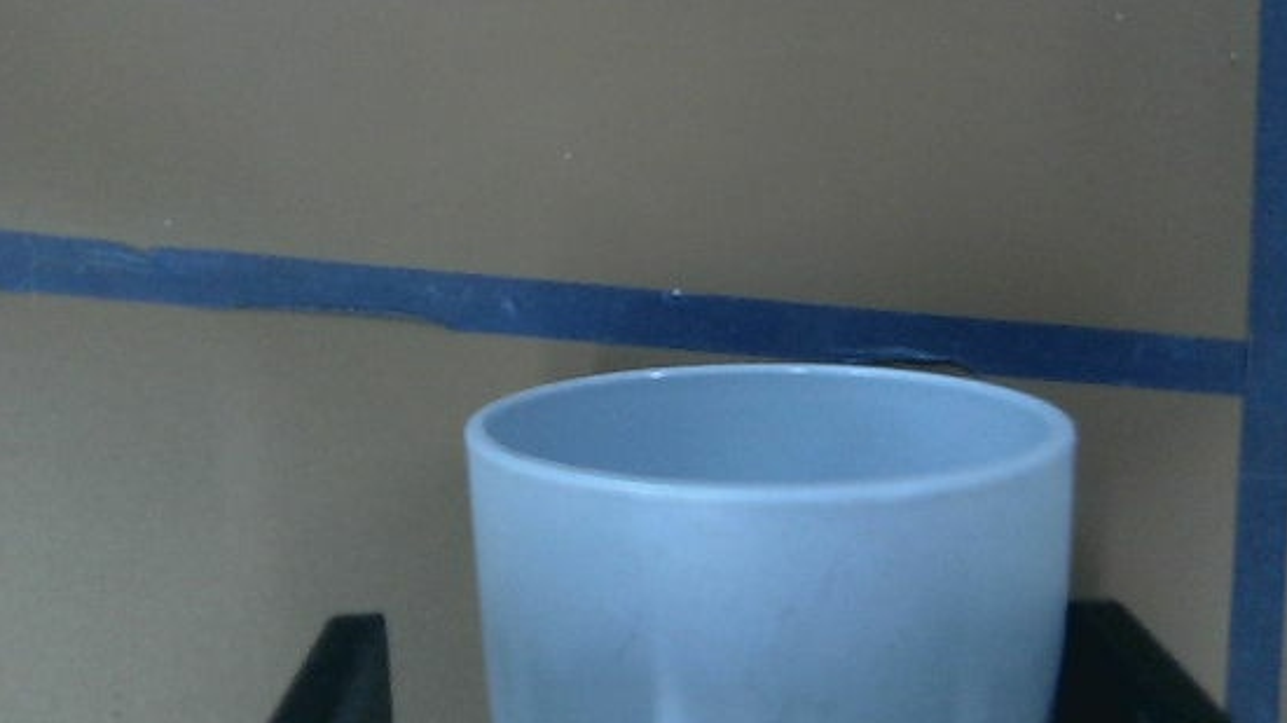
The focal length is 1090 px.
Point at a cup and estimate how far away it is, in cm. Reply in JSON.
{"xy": [775, 581], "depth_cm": 11.5}
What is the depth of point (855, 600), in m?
0.12
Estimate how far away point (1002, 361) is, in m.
0.19
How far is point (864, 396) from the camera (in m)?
0.18
